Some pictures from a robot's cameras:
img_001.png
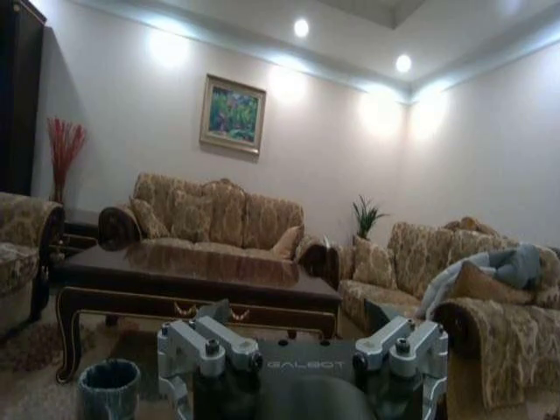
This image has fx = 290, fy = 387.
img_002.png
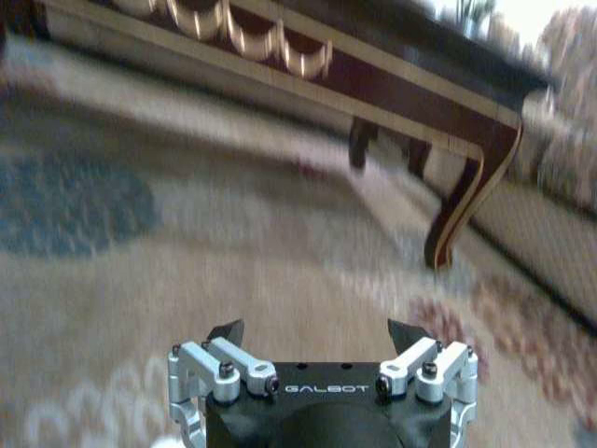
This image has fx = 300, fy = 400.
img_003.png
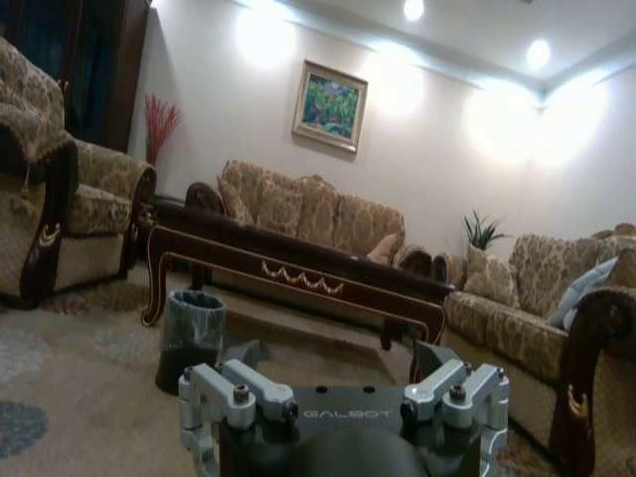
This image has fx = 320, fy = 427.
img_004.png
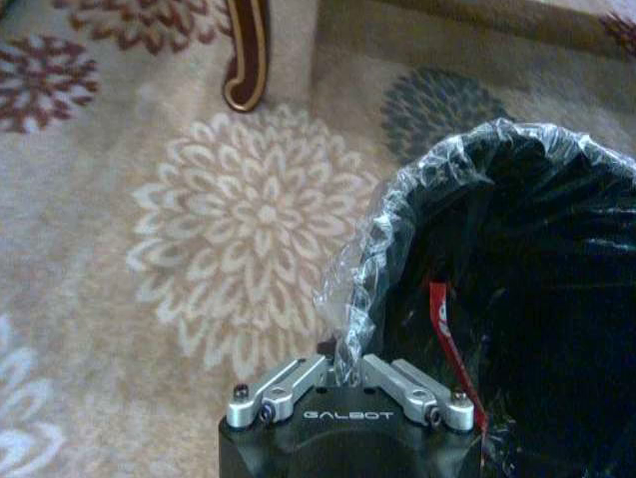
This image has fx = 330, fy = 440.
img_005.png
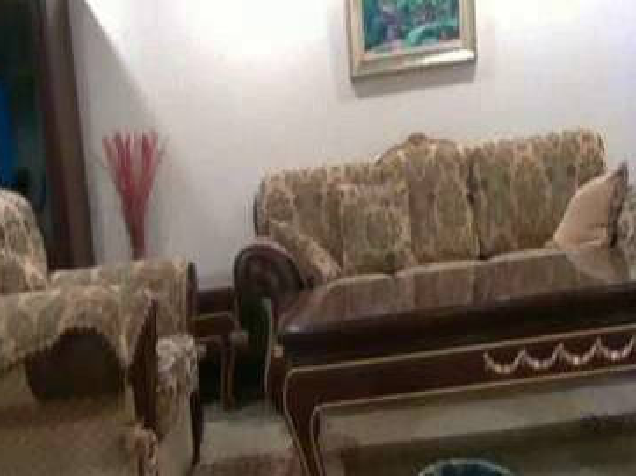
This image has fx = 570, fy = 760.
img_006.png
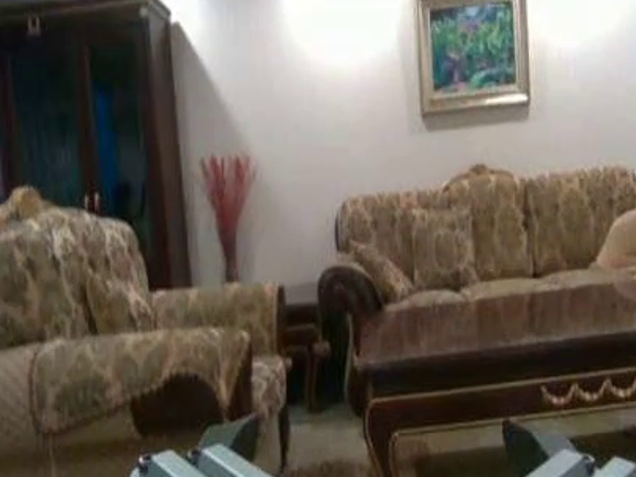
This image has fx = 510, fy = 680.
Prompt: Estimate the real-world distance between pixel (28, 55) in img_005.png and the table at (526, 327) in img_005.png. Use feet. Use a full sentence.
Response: The vector from pixel (28, 55) in img_005.png to the table at (526, 327) in img_005.png has a length of 9.8 feet.

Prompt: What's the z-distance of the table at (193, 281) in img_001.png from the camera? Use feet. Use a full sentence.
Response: The depth of the table at (193, 281) in img_001.png is 5.5 feet.

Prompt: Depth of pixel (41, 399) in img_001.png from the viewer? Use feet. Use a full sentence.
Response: In camera coordinates, pixel (41, 399) in img_001.png has a depth of 4.7 feet.

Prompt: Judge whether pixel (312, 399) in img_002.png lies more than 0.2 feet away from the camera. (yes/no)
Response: Yes

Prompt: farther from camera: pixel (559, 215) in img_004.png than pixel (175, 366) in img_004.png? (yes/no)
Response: No

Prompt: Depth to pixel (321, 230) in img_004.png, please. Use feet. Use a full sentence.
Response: The camera sees pixel (321, 230) in img_004.png at a depth of 1.9 feet.

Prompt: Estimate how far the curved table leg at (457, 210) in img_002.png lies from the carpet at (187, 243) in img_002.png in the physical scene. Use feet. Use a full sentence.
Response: As the crow flies, the carpet at (187, 243) in img_002.png to the curved table leg at (457, 210) in img_002.png is 2.5 feet.

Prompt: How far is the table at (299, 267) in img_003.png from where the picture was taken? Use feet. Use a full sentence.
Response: The distance from the camera to the table at (299, 267) in img_003.png is 5.7 feet.

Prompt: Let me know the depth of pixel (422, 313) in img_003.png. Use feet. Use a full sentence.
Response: Pixel (422, 313) in img_003.png has a depth from the camera of 5.9 feet.

